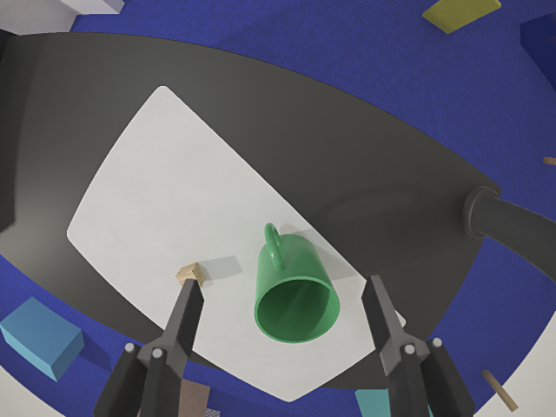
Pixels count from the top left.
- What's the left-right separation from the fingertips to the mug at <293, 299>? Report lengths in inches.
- Right by 0.7 inches.
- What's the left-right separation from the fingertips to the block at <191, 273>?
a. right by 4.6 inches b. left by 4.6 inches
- b. left by 4.6 inches
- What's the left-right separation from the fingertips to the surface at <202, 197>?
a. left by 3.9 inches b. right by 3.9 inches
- a. left by 3.9 inches
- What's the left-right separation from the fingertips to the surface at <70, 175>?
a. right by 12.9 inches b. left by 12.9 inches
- b. left by 12.9 inches
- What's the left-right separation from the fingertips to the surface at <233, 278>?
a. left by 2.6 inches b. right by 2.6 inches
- a. left by 2.6 inches
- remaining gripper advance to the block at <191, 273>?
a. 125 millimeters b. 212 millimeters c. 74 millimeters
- a. 125 millimeters
